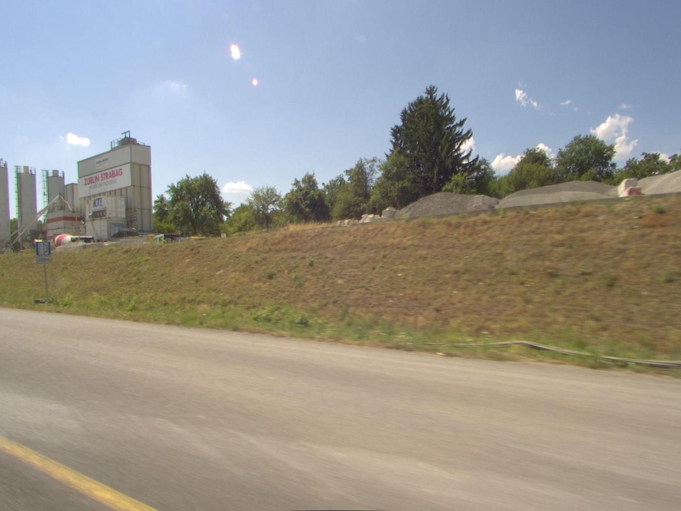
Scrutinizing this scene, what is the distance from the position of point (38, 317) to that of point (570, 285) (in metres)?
15.2

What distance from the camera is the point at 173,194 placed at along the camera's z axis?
2692 inches

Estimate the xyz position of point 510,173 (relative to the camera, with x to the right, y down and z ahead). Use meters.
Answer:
(27.46, -12.64, 68.08)

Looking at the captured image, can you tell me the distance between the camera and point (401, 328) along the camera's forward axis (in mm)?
10787

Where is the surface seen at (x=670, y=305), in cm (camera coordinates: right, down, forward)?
(726, 106, 926)

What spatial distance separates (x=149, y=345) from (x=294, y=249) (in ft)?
32.0

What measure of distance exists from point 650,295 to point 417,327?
532 cm

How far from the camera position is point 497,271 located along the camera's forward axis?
12.1 meters

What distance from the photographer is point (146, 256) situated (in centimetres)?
2177

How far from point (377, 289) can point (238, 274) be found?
6.72 meters

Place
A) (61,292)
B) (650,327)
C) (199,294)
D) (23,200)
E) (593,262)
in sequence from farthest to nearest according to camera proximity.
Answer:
(23,200), (61,292), (199,294), (593,262), (650,327)

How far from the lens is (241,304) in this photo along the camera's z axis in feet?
48.4

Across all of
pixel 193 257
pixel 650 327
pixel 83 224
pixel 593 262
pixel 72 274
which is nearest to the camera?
pixel 650 327

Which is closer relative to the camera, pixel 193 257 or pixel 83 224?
pixel 193 257

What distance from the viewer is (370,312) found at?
39.7 feet

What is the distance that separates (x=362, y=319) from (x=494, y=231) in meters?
5.82

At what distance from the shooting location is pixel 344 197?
65130 mm

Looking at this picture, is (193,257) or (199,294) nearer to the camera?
(199,294)

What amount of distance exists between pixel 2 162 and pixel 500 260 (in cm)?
8907

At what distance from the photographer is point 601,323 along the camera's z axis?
9.28 m

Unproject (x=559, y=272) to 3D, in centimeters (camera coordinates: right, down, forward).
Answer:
(586, 43, 1124)

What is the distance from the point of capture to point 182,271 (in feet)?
61.6

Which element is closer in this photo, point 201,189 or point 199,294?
point 199,294
